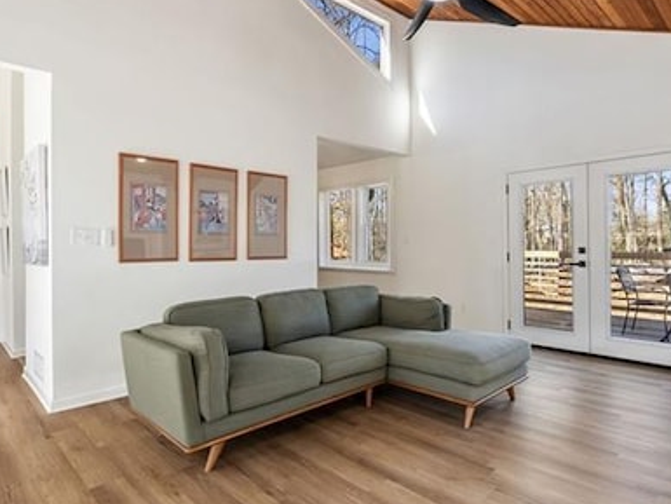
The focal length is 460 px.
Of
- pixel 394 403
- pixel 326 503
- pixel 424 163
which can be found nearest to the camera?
pixel 326 503

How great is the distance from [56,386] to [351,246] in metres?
4.41

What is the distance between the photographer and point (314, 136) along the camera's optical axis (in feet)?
16.3

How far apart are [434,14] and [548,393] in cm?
434

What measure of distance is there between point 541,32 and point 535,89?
0.61 metres

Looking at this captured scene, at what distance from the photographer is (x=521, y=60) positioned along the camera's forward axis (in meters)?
4.96

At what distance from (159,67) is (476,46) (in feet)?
11.9

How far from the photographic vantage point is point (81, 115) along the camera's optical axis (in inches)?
139

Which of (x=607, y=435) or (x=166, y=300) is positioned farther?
(x=166, y=300)

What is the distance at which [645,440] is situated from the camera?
264 cm

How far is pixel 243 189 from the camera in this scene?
14.5 ft

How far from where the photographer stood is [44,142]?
3.64 metres

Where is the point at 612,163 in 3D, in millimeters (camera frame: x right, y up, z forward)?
(2760, 886, 4319)

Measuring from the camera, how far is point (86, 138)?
3560 mm

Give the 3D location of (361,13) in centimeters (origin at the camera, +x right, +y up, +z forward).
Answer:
(35, 301, 570)

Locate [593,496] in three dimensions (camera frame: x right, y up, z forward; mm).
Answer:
(1215, -1140, 2093)

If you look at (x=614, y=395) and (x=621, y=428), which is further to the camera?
(x=614, y=395)

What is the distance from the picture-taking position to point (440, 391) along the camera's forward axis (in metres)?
3.04

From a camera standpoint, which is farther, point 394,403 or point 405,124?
point 405,124

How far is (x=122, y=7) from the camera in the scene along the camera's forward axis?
3714mm

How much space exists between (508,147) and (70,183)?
4.30 m

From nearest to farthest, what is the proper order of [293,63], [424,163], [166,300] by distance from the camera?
[166,300], [293,63], [424,163]

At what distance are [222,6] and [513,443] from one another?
4265mm
